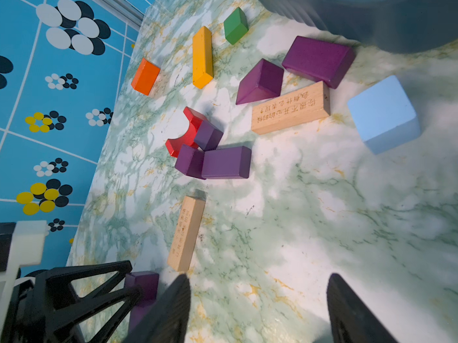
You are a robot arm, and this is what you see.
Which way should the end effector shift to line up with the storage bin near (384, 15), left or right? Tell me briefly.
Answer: Should be right.
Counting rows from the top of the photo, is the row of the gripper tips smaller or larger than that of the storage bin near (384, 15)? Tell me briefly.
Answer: The row number is larger for the gripper tips.
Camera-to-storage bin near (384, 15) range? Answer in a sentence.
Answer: Its depth is about 11.8 centimeters.
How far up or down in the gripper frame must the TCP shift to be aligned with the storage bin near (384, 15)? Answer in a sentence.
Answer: You need 10.2 centimeters up.
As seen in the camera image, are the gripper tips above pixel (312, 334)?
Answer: Yes.
